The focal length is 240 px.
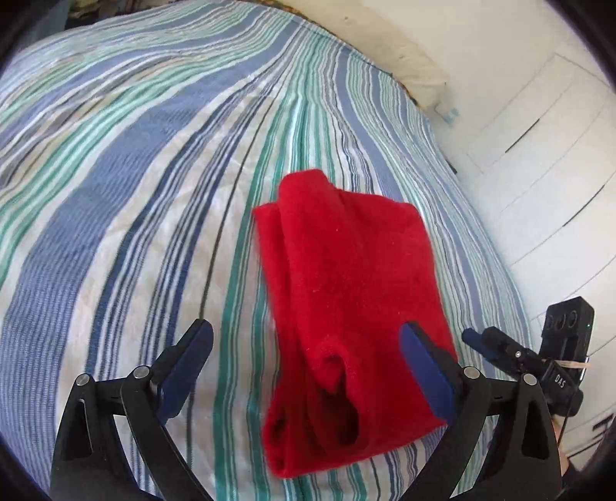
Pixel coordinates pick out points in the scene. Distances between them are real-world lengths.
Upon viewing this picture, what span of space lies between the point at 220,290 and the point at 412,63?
164.8cm

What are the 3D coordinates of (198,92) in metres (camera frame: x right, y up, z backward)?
(-0.141, 0.216, -0.238)

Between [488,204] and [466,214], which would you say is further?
[488,204]

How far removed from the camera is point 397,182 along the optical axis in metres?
0.389

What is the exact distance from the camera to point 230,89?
0.282 m

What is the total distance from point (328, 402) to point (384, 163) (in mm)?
422

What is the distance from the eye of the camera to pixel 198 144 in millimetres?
188

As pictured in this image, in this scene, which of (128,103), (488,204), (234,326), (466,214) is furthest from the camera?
(488,204)

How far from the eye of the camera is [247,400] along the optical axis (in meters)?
0.110

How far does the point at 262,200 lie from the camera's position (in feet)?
0.646

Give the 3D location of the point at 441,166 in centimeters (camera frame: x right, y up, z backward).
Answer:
(62.2, 40.1, -89.8)

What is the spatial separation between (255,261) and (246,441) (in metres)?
0.117

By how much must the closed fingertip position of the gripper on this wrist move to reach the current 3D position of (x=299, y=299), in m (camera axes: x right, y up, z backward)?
(-0.003, 0.008, -0.012)

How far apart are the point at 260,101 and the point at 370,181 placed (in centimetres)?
20.7

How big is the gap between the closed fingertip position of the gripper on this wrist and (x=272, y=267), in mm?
43

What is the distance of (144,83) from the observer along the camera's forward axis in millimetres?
195

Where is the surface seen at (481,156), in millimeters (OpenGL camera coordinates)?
(1456, 809, -1431)

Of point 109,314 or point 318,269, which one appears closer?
point 109,314

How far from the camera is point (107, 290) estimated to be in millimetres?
96

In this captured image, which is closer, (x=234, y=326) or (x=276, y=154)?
(x=234, y=326)

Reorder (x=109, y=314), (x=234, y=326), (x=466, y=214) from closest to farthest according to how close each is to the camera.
(x=109, y=314), (x=234, y=326), (x=466, y=214)

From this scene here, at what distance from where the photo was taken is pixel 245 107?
0.267 m

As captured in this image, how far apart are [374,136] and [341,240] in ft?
1.679

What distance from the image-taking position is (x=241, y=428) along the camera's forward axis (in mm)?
98

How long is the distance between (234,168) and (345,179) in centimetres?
15.1

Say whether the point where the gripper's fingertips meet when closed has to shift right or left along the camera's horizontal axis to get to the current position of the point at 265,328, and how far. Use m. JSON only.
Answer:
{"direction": "left", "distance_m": 0.024}

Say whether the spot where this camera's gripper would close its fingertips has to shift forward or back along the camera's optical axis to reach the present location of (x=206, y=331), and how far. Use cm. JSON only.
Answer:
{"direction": "back", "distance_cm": 3.2}
